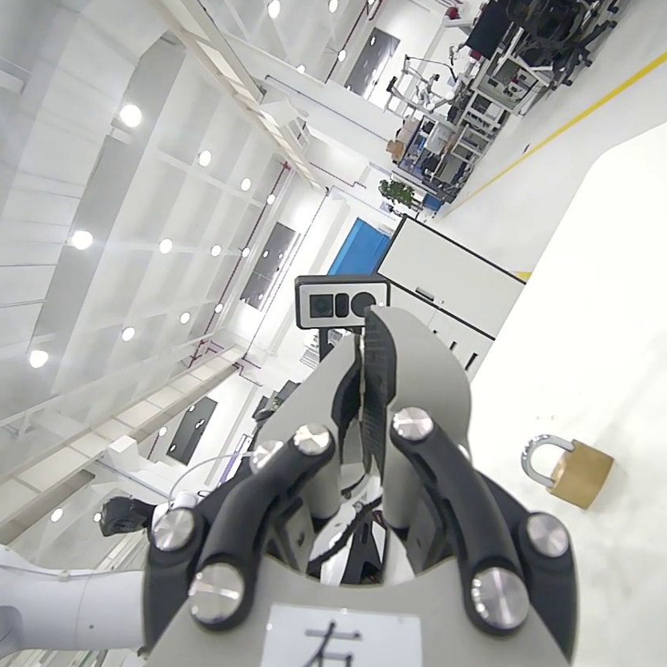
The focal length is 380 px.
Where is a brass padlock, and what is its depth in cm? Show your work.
Pixel: (577, 477)
Edge pixels: (550, 493), (576, 441)
Size in the image = √((576 − 550)² + (493 − 441)²) = 58 px
True size ≈ 4.3 cm
Depth = focal length × true size ÷ size in the image = 380 × 4.3 ÷ 58 = 28.2 cm
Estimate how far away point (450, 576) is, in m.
0.06
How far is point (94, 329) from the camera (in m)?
4.27
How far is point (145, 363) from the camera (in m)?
5.40
